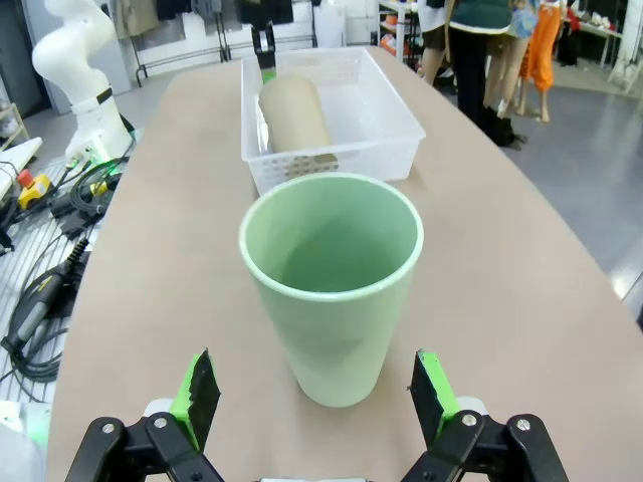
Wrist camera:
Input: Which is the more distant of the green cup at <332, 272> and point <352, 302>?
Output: green cup at <332, 272>
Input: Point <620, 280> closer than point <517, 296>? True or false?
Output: False.
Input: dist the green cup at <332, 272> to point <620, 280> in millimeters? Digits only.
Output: 1743
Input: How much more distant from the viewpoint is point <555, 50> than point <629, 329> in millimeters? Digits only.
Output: 3205
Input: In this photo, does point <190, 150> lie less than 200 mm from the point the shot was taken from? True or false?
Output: False.
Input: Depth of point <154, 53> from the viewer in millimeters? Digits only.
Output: 3338
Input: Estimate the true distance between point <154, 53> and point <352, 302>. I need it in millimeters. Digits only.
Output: 4343
